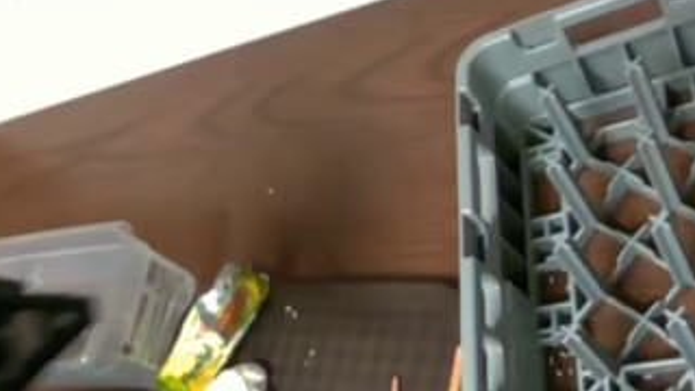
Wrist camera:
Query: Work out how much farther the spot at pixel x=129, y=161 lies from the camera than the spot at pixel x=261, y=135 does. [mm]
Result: 119 millimetres.
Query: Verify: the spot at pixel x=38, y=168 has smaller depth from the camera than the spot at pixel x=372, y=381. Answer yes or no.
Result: No.
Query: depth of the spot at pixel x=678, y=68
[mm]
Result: 477 millimetres.
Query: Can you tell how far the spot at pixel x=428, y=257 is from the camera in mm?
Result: 545 millimetres.
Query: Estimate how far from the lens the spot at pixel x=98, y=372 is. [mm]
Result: 623 millimetres.
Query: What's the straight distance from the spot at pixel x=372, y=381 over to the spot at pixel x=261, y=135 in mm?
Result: 314 millimetres.
